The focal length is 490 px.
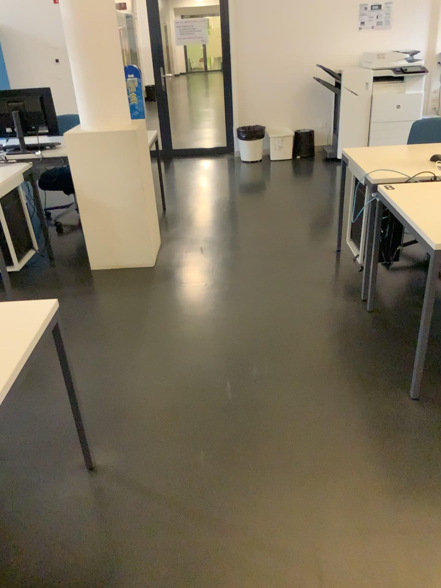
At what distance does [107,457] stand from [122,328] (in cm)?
98

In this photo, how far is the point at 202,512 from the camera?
1687mm

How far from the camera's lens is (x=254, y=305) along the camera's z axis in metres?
2.97

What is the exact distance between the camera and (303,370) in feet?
7.78

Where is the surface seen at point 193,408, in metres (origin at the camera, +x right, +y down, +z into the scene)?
(-0.12, 0.54, 2.17)

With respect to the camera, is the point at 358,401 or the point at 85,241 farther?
the point at 85,241

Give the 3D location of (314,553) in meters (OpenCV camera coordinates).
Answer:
(0.30, 0.83, 1.53)

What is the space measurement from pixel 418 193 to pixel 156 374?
1549mm

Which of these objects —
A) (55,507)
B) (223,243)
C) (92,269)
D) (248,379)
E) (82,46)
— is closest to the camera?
(55,507)

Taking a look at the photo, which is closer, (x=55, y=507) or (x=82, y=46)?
(x=55, y=507)

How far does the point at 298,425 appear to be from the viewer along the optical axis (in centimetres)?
204

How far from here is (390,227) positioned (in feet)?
9.07

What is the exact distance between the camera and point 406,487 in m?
1.72

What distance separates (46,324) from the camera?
154cm

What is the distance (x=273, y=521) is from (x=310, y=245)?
8.02 ft

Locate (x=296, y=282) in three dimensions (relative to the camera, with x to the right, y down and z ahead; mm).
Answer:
(502, -33, 3213)

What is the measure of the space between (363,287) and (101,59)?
213 cm

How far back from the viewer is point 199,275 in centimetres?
339

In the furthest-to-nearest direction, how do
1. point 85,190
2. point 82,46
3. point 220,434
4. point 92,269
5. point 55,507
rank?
point 92,269
point 85,190
point 82,46
point 220,434
point 55,507

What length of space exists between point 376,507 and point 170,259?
94.4 inches

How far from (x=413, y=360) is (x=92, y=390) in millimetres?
1475

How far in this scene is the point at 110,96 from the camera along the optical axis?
3178 millimetres

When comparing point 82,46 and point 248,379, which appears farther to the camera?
point 82,46
